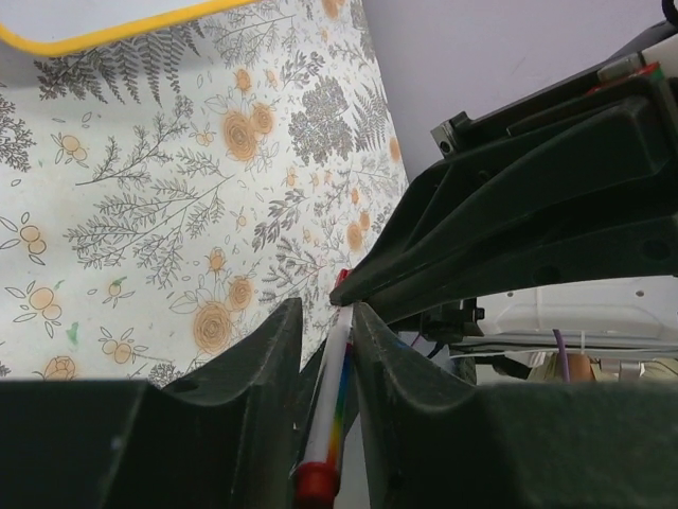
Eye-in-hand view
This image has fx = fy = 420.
Measured against the red marker cap @ (316, 477), the floral cloth @ (198, 169) falls to the left in the image.
Toward the floral cloth @ (198, 169), the red marker cap @ (316, 477) must move in the image in this vertical direction: up.
the red marker cap @ (316, 477) is the destination; in depth from the camera, the floral cloth @ (198, 169) goes closer
